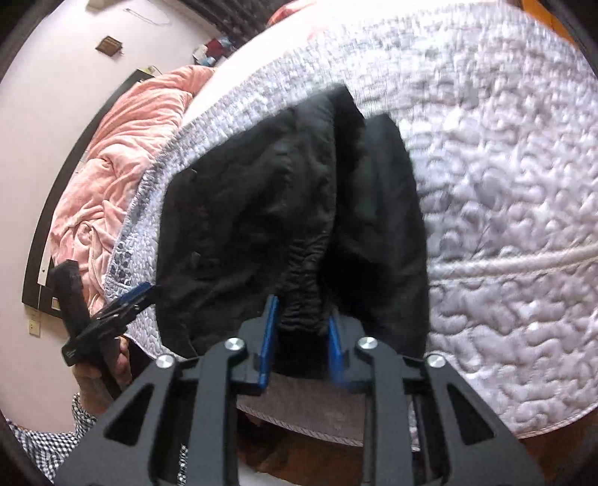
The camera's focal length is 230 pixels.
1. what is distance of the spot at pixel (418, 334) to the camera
Approximately 13.5 cm.
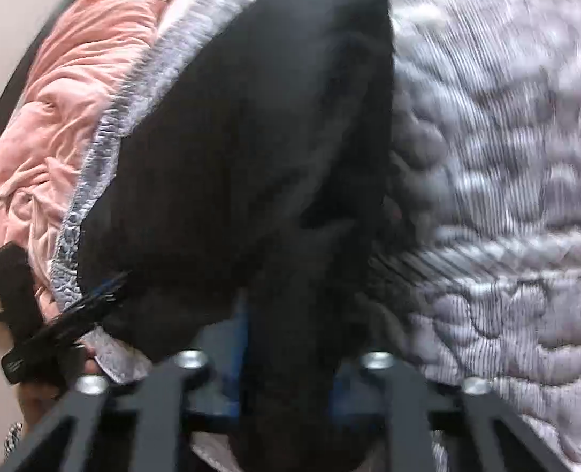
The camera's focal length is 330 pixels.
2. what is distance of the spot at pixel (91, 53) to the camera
Approximately 82.5 cm.
